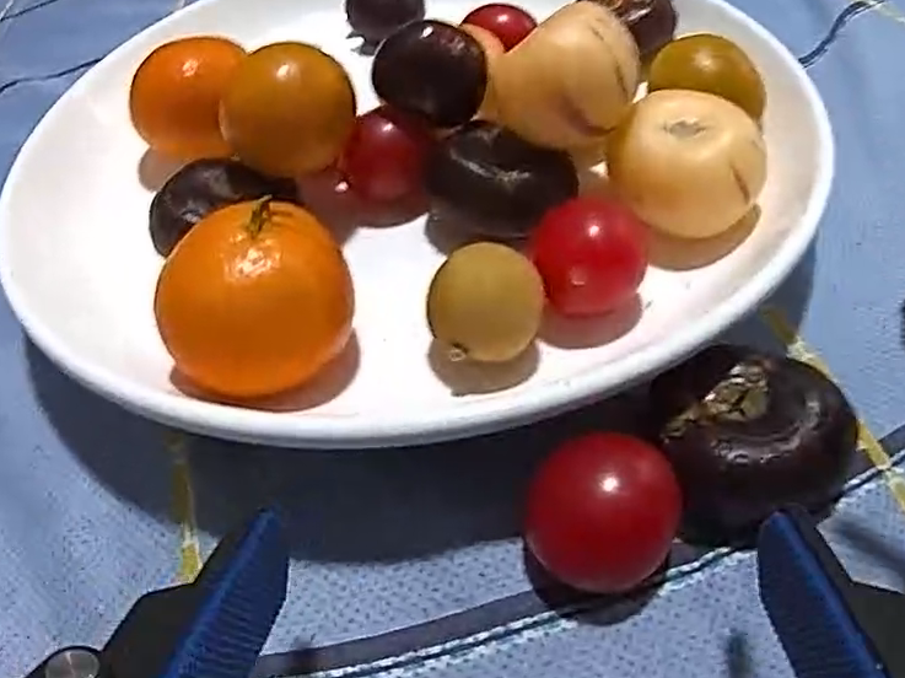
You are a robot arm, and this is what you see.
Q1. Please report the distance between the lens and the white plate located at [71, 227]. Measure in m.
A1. 0.202 metres

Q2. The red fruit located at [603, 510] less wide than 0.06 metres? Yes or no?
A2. Yes

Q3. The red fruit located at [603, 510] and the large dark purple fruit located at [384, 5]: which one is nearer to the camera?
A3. The red fruit

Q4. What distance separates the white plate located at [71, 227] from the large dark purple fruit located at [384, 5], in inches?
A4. 5.9 inches

